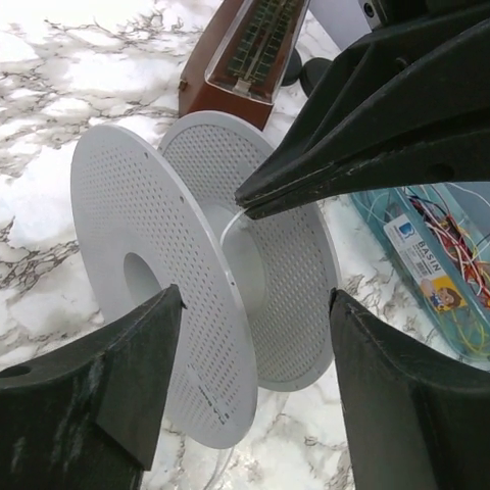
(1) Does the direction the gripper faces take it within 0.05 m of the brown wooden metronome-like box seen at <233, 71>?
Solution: no
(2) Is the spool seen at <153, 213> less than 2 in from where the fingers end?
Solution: no
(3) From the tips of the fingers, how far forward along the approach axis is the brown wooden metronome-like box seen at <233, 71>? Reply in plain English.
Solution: To be level with the brown wooden metronome-like box seen at <233, 71>, the gripper must still advance 0.309 m.
